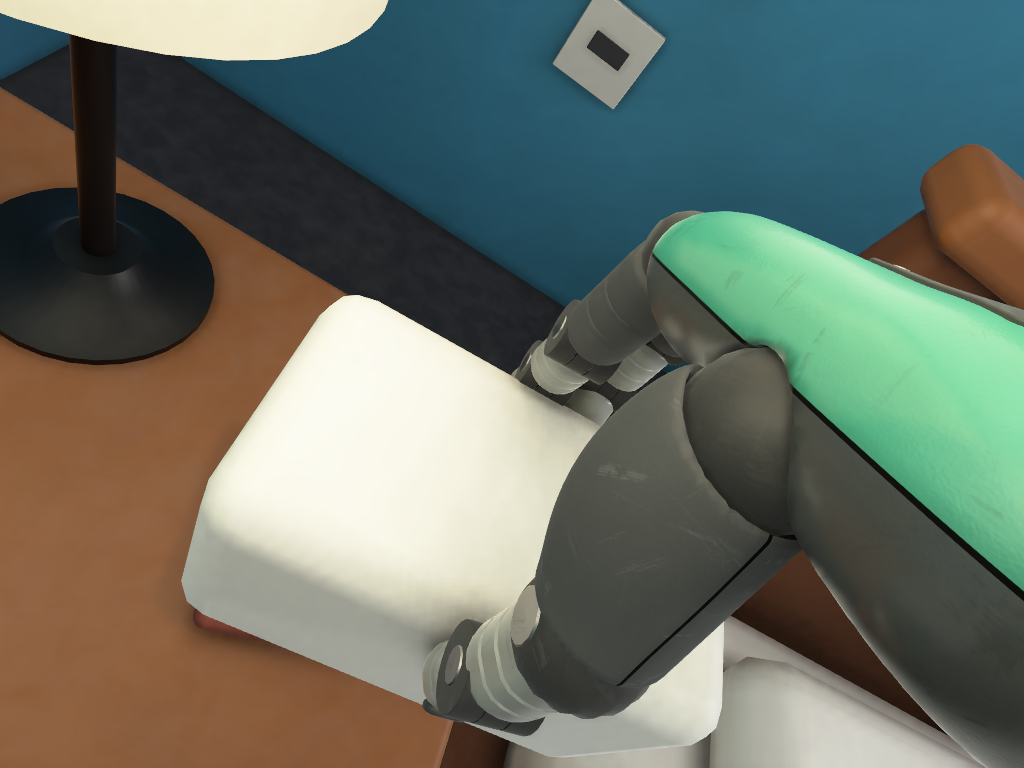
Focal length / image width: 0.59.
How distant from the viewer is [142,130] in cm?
138.1

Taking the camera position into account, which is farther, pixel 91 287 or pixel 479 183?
pixel 479 183

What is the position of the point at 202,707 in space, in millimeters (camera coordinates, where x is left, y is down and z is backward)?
(213, 223, -427)

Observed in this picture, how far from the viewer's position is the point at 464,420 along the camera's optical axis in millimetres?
207

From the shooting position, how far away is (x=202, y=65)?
5.036 ft

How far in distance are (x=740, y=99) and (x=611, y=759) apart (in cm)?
120.4

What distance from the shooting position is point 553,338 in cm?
20.7

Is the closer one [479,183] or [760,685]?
[760,685]

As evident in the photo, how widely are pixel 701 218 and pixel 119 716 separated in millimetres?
472

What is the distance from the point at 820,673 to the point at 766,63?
1.11 meters

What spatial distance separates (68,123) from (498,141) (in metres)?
0.92

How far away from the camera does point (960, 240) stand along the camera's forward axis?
0.51 metres

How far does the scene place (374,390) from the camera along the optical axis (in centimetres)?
19.6

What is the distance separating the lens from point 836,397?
8.0cm

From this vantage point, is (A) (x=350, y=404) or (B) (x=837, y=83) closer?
(A) (x=350, y=404)

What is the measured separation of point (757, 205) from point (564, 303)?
1.907 feet

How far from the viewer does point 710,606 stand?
10.1cm

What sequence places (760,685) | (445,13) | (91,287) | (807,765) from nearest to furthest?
(91,287) < (807,765) < (760,685) < (445,13)

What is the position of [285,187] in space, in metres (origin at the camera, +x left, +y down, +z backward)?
(0.551, -0.478, -1.503)

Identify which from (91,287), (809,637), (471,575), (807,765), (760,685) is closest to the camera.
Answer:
(471,575)

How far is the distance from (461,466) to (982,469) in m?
0.15

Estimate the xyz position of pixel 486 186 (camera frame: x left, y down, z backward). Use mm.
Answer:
(65, -501, -1570)

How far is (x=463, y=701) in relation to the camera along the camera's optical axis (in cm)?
14.6
